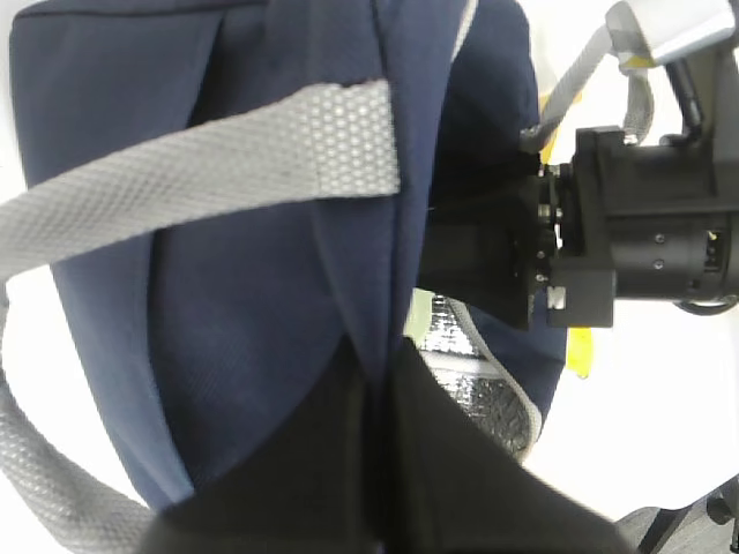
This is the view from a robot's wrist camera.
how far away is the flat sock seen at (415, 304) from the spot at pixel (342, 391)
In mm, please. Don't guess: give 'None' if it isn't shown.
None
Estimate depth: the spot at pixel (342, 177). In mm, please.
98 millimetres.
Where in the image do you see a grey strap, and how far from the camera (in mm)? Don't guess: give 'None' if it isn't shown.
(218, 167), 96 millimetres
